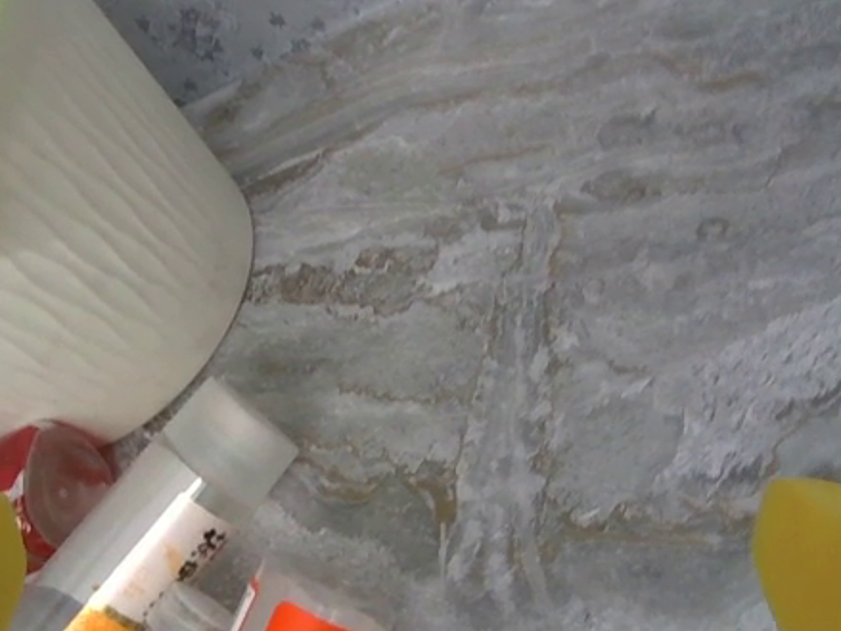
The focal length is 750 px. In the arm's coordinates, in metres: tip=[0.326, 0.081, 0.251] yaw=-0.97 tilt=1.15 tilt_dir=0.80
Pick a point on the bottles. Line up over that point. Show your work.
Bottles: pixel (158, 516)
Spot straight below the gripper: below the image
Gap right in the image ~ -0.190 m
Gap up in the image ~ 0.077 m
Image right, in the arm's axes = (cos(yaw), sin(yaw)) = (cos(-0.97), sin(-0.97)) = (0.565, -0.825)
Image up, in the arm's axes = (-sin(yaw), cos(yaw)) = (0.825, 0.565)
Move = gap right * image right + gap up * image up = -0.190 * (0.565, -0.825) + 0.077 * (0.825, 0.565) = (-0.044, 0.200) m
Goal = tip + move = (0.326, 0.081) + (-0.044, 0.200) = (0.282, 0.281) m
Length of the move = sqrt((-0.044)**2 + 0.200**2) = 0.205 m
Lined up before moving (within 0.02 m)? 0.205 >= 0.02, so no
